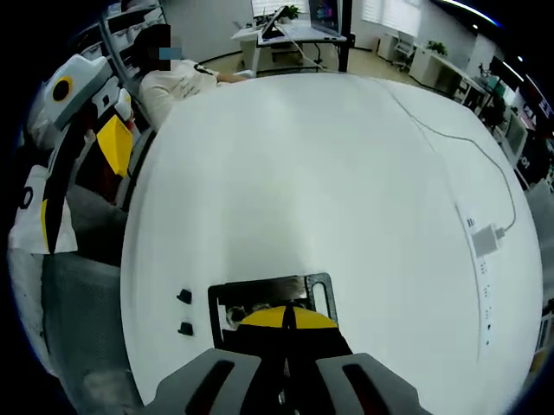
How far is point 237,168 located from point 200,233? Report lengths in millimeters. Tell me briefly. Estimated: 107mm.
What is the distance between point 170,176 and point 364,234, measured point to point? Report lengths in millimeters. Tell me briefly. Best guess: 309mm.
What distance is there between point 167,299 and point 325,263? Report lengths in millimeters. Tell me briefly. Best guess: 202mm.
